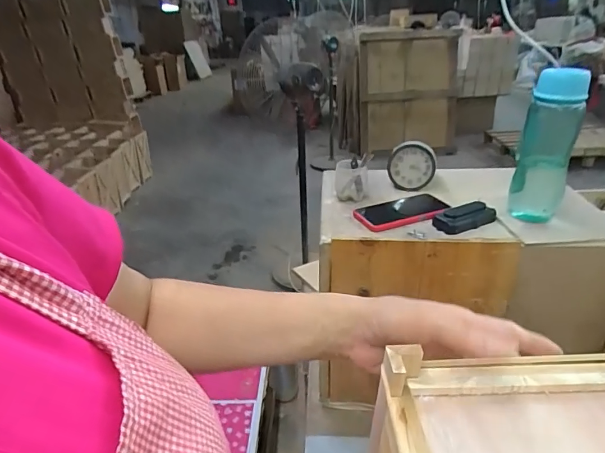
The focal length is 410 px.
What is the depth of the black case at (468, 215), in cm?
68.9
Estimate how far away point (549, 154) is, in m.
0.65
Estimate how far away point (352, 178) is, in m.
0.78
